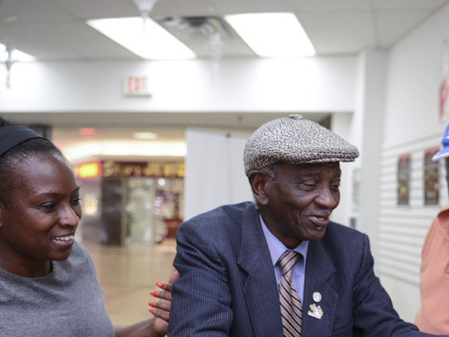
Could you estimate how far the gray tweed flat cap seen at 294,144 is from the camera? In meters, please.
1.20 m

